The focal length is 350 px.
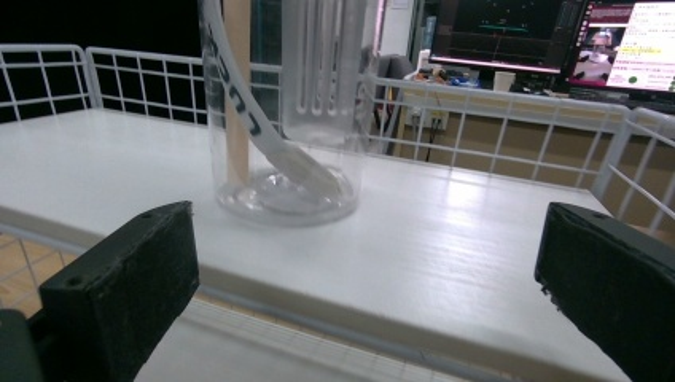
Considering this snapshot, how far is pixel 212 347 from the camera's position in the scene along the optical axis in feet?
0.991

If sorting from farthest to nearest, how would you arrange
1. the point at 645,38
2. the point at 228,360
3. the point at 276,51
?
the point at 645,38 > the point at 228,360 > the point at 276,51

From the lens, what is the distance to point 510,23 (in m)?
1.464

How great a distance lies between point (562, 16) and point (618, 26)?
22.2cm

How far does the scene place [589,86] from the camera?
1.496m

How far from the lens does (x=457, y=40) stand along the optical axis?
5.041 ft

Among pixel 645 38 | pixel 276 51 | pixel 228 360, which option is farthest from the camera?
pixel 645 38

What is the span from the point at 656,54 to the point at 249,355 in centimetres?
189.7

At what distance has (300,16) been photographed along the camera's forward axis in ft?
0.459

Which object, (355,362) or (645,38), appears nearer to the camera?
(355,362)

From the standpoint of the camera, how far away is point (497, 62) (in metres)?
1.521

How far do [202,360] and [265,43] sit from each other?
10.41 inches

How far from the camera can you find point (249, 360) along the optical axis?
11.49 inches

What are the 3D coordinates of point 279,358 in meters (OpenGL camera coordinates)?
(-0.049, -0.144, -0.295)

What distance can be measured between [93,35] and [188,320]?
3.912 ft

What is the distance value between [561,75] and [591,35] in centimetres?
18.1

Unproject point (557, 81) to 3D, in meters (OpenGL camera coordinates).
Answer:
(0.968, 0.476, -1.503)

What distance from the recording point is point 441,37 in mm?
1551

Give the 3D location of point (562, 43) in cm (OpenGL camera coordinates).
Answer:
(94.9, 61.8, -144.3)

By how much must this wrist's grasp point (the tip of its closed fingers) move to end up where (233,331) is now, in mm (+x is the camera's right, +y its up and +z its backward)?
(-104, -124, -206)

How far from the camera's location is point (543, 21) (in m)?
1.434

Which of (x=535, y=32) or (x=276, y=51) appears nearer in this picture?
(x=276, y=51)

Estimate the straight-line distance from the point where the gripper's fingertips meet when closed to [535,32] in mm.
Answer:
1717

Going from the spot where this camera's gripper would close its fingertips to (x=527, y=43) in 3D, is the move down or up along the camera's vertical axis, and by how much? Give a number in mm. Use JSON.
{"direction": "up", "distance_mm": 636}

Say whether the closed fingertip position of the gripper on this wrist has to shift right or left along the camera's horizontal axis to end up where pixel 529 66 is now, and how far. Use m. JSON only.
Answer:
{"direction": "right", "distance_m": 0.830}

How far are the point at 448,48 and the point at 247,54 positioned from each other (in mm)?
1621
